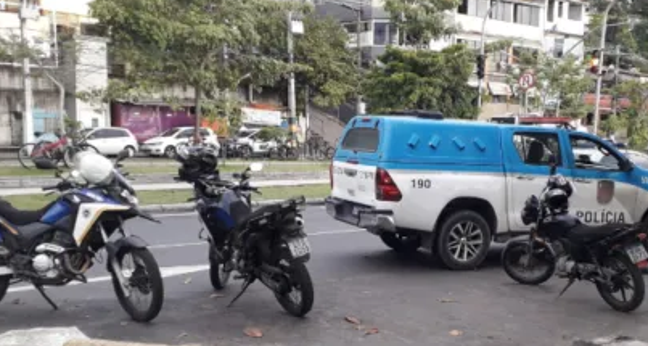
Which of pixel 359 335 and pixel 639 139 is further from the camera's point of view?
pixel 639 139

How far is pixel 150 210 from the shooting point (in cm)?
1429

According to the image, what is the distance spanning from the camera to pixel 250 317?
6543mm

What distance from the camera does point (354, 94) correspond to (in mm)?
41916

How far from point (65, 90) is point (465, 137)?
29.0 metres

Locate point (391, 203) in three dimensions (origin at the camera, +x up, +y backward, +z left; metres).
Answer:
(-0.37, -8.39, -0.83)

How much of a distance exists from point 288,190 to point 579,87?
781 inches

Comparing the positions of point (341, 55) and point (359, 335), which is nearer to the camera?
point (359, 335)

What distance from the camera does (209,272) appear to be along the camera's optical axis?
7894 mm

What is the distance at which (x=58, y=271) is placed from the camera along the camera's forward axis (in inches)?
242

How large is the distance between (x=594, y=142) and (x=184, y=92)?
28102mm

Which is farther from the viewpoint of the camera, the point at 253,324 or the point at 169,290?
the point at 169,290

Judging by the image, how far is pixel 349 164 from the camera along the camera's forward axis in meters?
9.01

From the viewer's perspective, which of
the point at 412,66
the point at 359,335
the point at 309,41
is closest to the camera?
the point at 359,335

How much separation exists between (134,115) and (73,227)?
33209 millimetres

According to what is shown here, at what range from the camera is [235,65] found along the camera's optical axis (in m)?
32.2

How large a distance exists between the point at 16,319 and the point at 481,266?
5553 mm

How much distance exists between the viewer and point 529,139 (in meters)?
9.12

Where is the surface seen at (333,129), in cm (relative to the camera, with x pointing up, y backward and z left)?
(289, -4575, -66)

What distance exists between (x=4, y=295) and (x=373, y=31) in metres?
40.8

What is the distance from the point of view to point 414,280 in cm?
822

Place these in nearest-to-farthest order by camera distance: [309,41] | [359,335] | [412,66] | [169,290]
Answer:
[359,335], [169,290], [412,66], [309,41]

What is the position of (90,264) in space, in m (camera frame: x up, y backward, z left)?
(-0.83, -6.38, 2.10)
